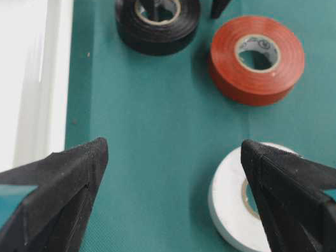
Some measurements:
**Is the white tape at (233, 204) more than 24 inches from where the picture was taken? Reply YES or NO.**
NO

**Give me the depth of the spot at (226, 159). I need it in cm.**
27.8 centimetres

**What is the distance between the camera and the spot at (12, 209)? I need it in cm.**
9.2 centimetres

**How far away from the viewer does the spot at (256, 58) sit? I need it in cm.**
34.1 centimetres

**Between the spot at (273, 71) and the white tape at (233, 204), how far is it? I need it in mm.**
111 millimetres

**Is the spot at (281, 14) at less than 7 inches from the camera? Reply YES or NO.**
NO

